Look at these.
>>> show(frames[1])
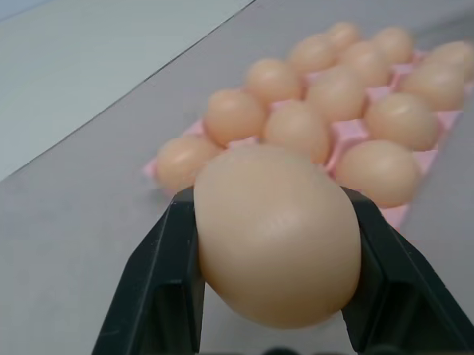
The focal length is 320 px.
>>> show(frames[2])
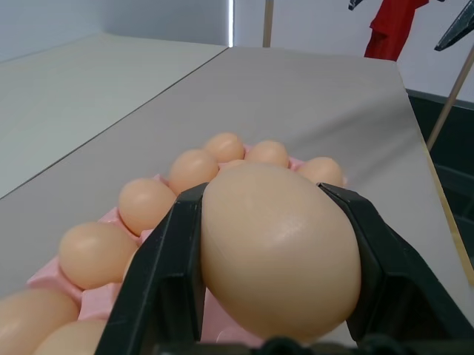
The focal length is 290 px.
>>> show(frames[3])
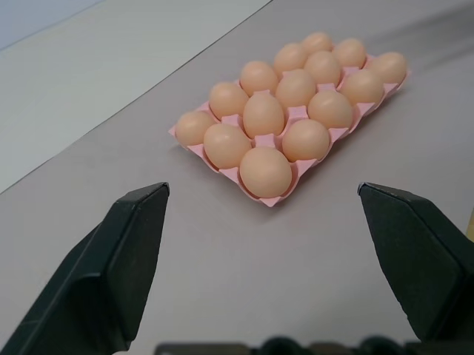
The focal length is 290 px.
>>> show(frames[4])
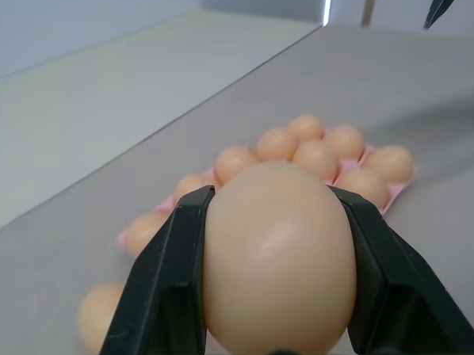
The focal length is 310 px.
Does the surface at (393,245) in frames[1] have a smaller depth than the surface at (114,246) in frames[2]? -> Yes
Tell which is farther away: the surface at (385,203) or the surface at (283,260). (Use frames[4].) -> The surface at (385,203)
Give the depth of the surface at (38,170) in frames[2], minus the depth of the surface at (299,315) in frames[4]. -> 0.230 meters
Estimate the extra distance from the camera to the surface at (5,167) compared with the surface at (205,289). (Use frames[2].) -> 0.223 meters
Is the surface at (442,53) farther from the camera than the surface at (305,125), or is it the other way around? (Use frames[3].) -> The surface at (442,53)
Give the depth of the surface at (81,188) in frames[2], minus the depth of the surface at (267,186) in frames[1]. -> 0.199 meters
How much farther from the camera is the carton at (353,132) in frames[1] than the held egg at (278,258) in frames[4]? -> 0.122 meters
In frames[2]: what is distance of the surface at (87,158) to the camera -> 0.312 meters
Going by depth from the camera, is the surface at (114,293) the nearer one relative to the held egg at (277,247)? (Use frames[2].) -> No
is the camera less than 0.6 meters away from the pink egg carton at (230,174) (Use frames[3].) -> Yes
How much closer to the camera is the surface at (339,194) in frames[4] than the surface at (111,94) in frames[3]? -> 0.311 meters
